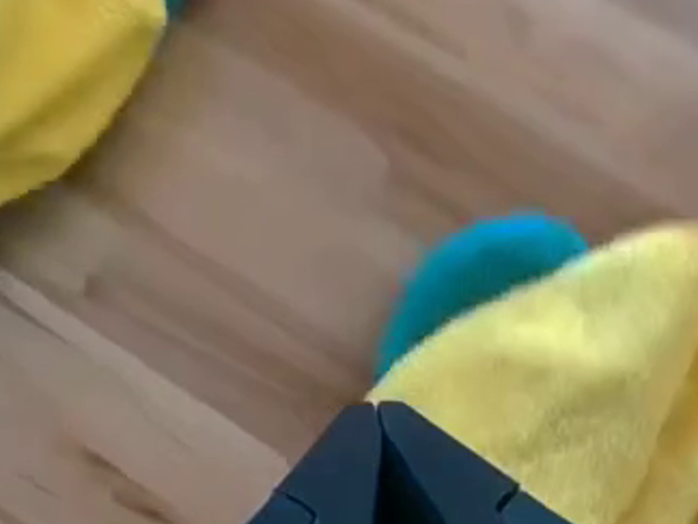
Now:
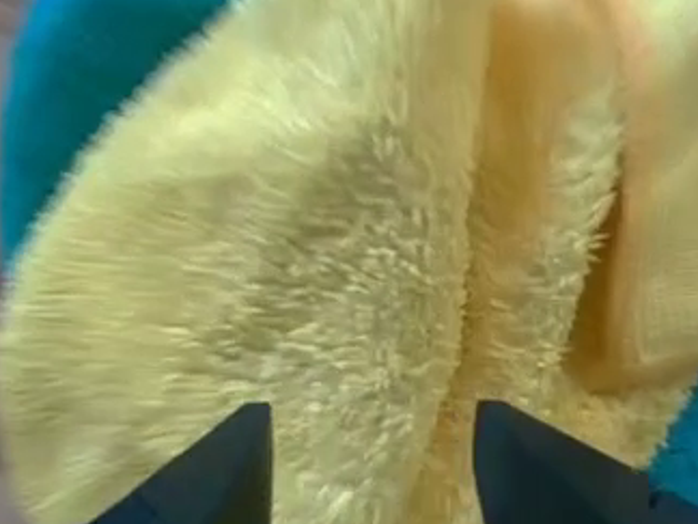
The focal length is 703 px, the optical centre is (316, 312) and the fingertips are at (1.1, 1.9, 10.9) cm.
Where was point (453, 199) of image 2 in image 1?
[656, 421]
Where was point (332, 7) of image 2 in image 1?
[627, 305]
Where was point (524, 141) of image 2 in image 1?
out of view
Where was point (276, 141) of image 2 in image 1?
[572, 359]
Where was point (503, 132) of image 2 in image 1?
[693, 392]
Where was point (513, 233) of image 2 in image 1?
[682, 446]
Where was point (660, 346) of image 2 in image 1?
out of view
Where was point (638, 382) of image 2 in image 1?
out of view
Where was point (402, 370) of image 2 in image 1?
[600, 497]
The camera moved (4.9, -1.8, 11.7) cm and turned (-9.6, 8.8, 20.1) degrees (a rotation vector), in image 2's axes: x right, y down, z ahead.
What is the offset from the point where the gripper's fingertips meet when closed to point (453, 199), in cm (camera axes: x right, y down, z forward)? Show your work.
In image 1: (656, 421)
Lens distortion: small
Without the rotation = (656, 421) rotated by (9.6, -8.8, -20.1) degrees = (529, 204)
Disparity in x = 529 - 453 = 76 px
Pixels from centre = 529 - 316 = 213 px
Depth = (focal length * move right - pixels from centre * move ahead) / disparity = (703 * 4.9 - 213 * 11.7) / 76 = (3444.7 - 2492.1) / 76 = 952.6 / 76 = 12.5 cm
Right of the camera = (x - centre x) * depth / focal length = (453 - 316) * 12.5 / 703 = 2.4 cm
Down from the camera = (y - centre y) * depth / focal length = (199 - 312) * 12.5 / 703 = -2.0 cm
Offset = (right, down, depth) - fingertips = (2.4, -2.0, 12.5) - (1.1, 1.9, 10.9) = (1.3, -3.9, 1.6) cm
Between the fingers? no
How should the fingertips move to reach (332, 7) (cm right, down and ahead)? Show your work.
In image 1: (627, 305)
Lens distortion: small
Without the rotation = (627, 305) rotated by (9.6, -8.8, -20.1) degrees = (473, 105)
Disparity in x = 473 - 332 = 141 px
Pixels from centre = 473 - 316 = 157 px
Depth = (focal length * move right - pixels from centre * move ahead) / disparity = (703 * 4.9 - 157 * 11.7) / 141 = (3444.7 - 1836.9) / 141 = 1607.8 / 141 = 11.4 cm
Right of the camera = (x - centre x) * depth / focal length = (332 - 316) * 11.4 / 703 = 0.3 cm
Down from the camera = (y - centre y) * depth / focal length = (7 - 312) * 11.4 / 703 = -4.9 cm
Offset = (right, down, depth) - fingertips = (0.3, -4.9, 11.4) - (1.1, 1.9, 10.9) = (-0.8, -6.8, 0.5) cm
Between the fingers? no
